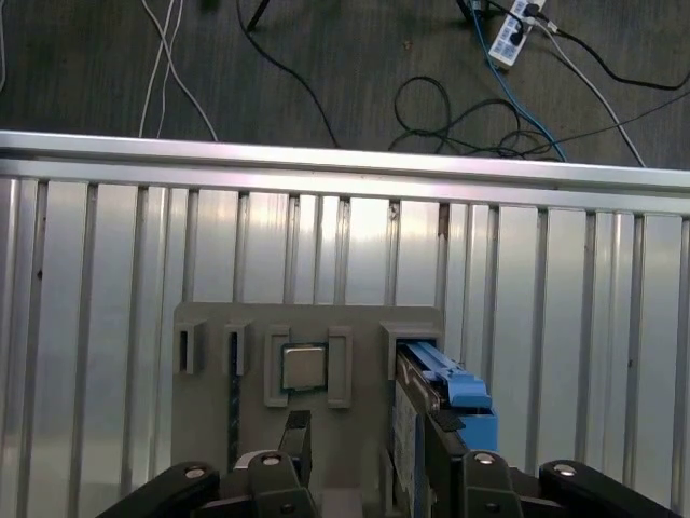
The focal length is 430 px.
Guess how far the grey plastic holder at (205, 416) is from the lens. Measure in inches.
Around 12.9 in.
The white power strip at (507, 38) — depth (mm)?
Around 1182 mm.
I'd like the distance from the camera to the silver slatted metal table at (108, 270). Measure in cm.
Around 33.7 cm.
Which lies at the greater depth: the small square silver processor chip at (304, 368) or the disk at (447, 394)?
The small square silver processor chip.
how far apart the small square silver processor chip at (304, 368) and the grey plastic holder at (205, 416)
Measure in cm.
Around 8.6 cm.
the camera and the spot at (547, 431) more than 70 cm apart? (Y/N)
N.
